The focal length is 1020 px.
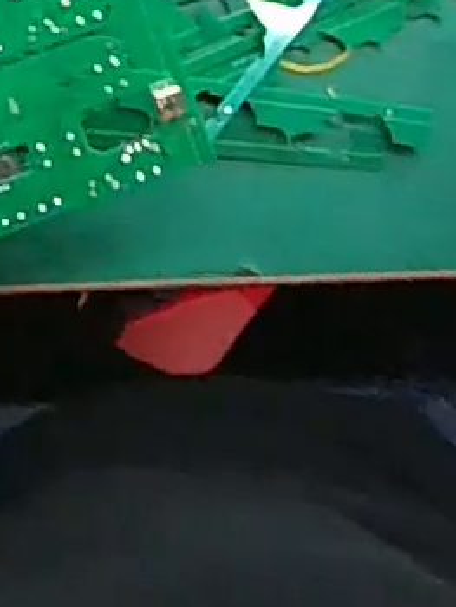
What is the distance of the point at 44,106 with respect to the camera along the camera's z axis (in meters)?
0.288

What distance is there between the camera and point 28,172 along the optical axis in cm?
29.2

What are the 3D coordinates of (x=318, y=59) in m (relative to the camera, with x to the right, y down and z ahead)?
(0.032, -0.086, 0.362)

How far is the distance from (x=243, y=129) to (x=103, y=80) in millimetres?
78

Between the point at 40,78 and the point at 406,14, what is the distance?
0.146m

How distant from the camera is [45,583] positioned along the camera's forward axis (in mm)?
384

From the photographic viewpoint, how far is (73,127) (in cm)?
29.0

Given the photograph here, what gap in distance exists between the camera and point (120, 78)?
0.949 feet

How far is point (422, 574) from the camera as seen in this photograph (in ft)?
1.273

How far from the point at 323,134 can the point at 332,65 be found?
25mm

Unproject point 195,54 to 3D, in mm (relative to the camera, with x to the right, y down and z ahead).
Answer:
(-11, -86, 349)

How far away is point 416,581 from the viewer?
38.5 cm

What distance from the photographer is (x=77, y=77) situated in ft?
0.940

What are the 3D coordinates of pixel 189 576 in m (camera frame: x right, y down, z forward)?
(-0.015, 0.100, 0.395)

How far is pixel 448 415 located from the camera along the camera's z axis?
0.531 m
